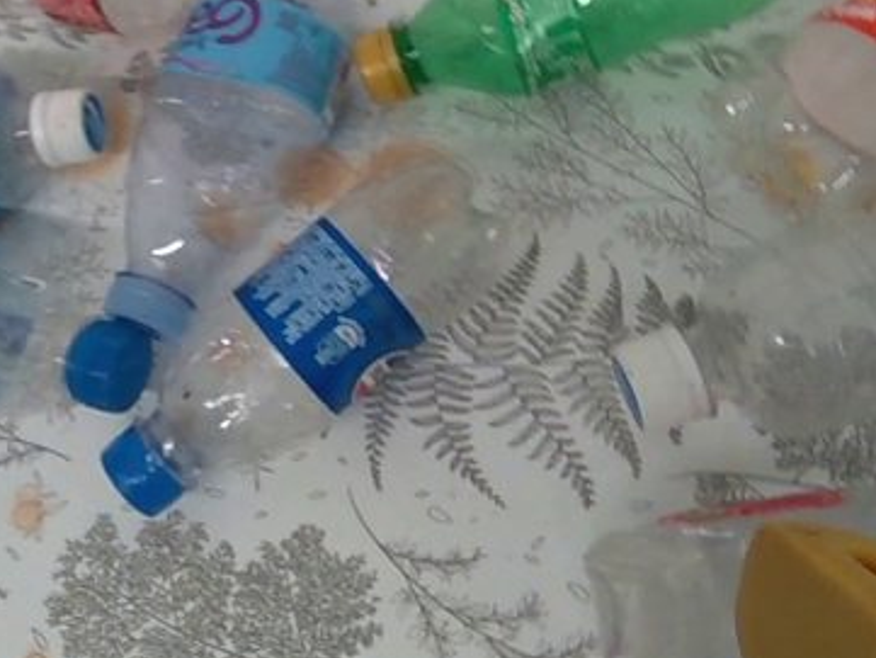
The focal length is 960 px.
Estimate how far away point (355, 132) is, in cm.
40.1
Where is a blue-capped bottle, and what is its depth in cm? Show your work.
Location: (404, 253)
Endpoints: (120, 488), (469, 201)
Apparent size = sqrt((469 - 120)^2 + (488 - 201)^2) = 452 px
Real size ≈ 15.0 cm
Distance from the camera = focal length * real size / apparent size = 960 * 15.0 / 452 = 31.9 cm
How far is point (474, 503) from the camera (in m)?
0.330
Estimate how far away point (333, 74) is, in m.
0.377
